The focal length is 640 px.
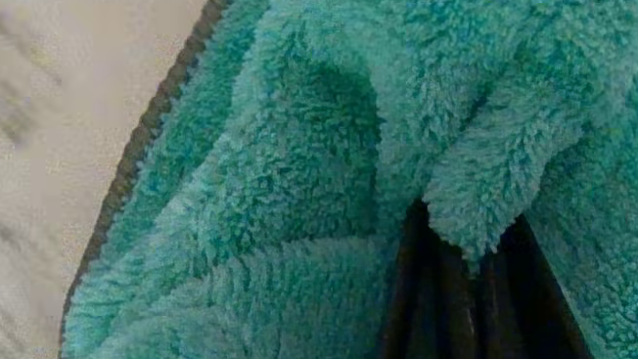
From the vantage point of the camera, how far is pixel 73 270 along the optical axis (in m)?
0.172

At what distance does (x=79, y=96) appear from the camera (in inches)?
7.07

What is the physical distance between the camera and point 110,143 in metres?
0.177

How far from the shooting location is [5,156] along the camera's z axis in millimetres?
179

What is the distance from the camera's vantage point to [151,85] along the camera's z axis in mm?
178

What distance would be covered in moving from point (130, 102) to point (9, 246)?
48 mm

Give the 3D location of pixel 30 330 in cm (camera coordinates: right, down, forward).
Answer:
(-7.3, 3.9, 17.0)

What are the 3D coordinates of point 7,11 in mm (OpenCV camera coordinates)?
(-81, -44, 185)

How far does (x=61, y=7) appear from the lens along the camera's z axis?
0.184 meters

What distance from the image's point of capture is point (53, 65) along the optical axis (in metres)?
0.182

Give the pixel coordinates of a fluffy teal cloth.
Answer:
[329,200]

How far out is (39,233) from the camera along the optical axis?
0.572 feet
